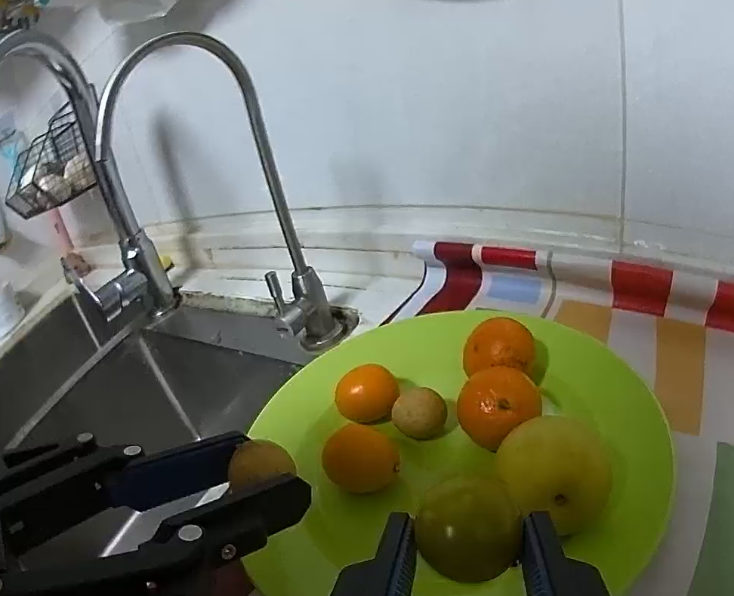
The scene depth at the surface at column 175, row 532 is 11 cm.
From the lens, the surface at column 494, row 88 is about 30 cm away.
The range from the camera to the surface at column 553, row 304 is 32 cm.
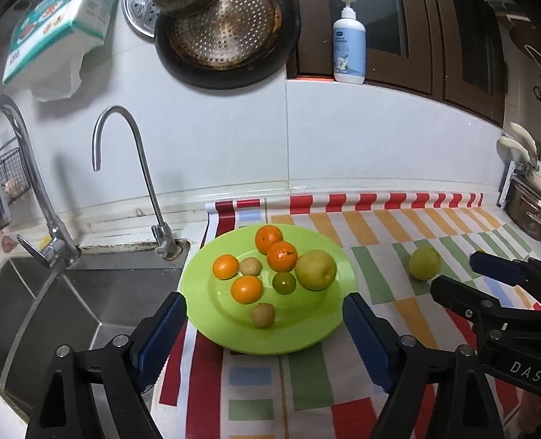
The scene depth at the surface at column 346, row 389 is 16 cm.
From the lens, the surface at column 300, row 252 is about 33 cm away.
The range from the camera to the surface at column 311, row 291 is 27 cm.
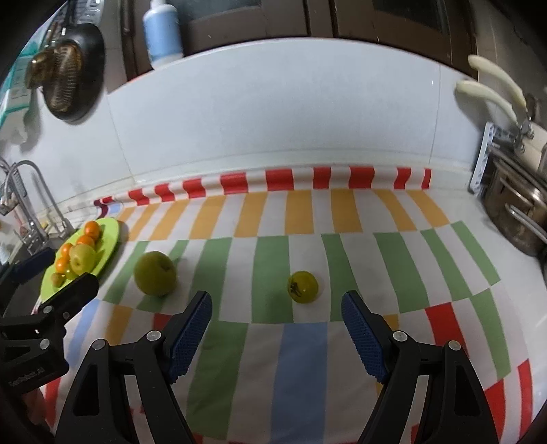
The scene depth at the surface at column 179, row 271 is 23 cm.
From the lens, the surface at column 203, row 97 is about 26 cm away.
The range from the camera to the surface at column 181, row 147 is 32 cm.
